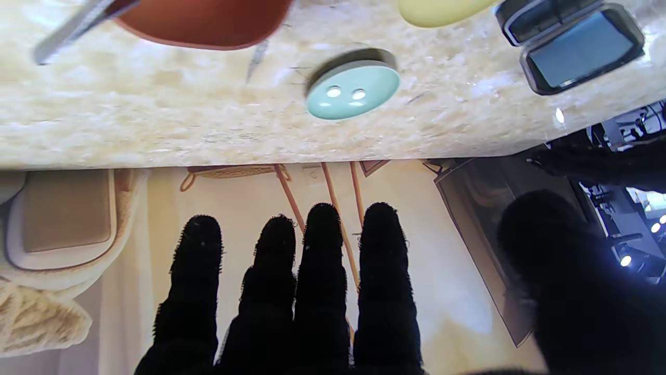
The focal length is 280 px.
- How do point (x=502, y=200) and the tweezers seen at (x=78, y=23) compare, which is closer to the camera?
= tweezers seen at (x=78, y=23)
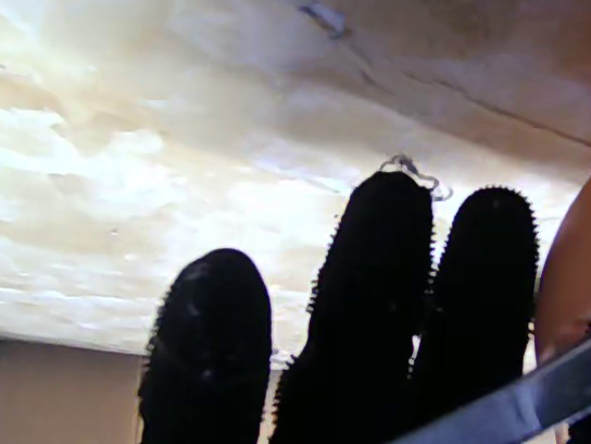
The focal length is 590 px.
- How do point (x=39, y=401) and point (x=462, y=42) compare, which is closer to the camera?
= point (x=462, y=42)
